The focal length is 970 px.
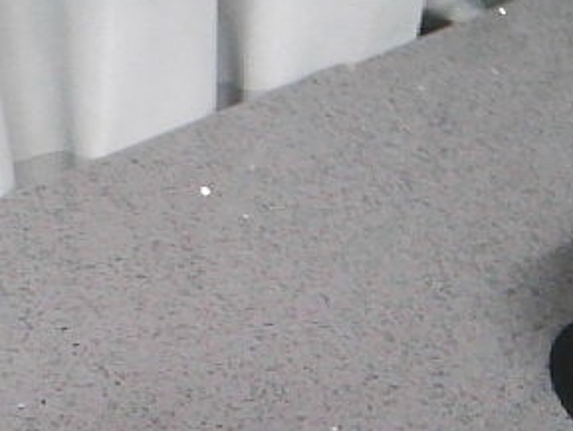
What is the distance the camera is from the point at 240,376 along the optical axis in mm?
469

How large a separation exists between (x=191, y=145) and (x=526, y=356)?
0.211 meters

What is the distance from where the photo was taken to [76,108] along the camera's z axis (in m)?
0.515

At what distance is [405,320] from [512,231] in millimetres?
93

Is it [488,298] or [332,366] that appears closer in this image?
[332,366]

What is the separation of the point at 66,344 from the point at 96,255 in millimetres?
56

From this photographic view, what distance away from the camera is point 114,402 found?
44.8cm

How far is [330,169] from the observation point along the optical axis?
22.20 inches

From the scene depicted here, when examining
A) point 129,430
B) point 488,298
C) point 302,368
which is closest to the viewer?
point 129,430

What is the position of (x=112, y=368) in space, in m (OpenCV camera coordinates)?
(-0.083, 0.073, 0.458)

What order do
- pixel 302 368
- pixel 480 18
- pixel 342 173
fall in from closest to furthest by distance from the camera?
pixel 302 368 → pixel 342 173 → pixel 480 18

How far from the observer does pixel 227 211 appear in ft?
1.745

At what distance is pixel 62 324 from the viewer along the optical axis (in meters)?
0.468

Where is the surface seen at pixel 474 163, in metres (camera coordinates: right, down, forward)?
(0.107, -0.029, 0.587)

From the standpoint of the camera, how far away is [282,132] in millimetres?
576

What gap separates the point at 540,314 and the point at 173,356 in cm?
19.3

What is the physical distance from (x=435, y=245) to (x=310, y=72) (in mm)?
137

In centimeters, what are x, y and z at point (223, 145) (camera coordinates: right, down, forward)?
(-3.6, -4.0, 56.1)

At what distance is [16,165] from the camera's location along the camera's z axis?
1.723 ft

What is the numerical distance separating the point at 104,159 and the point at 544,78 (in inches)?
11.24

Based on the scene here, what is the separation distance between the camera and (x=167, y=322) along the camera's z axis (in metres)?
0.480

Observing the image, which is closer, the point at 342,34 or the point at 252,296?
the point at 252,296

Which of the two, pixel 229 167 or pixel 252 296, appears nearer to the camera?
pixel 252 296
